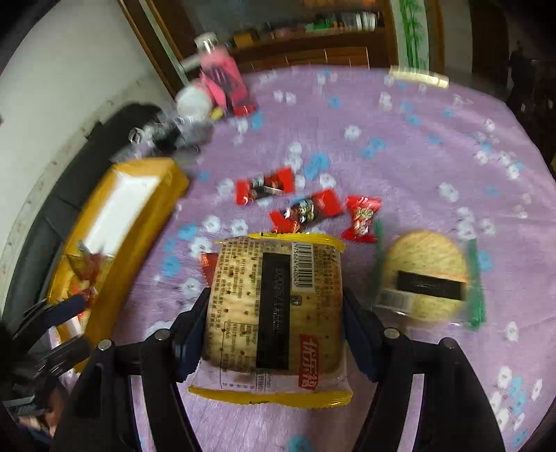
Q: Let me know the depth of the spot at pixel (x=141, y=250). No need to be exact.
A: 0.22 meters.
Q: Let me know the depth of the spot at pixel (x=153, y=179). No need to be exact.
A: 0.31 meters.
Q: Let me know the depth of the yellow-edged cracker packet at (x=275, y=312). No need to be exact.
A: 0.10 meters.
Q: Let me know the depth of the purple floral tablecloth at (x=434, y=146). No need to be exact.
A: 0.20 meters.
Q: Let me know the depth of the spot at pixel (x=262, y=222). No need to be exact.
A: 0.21 meters.
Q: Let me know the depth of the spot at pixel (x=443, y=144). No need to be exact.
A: 0.20 meters.
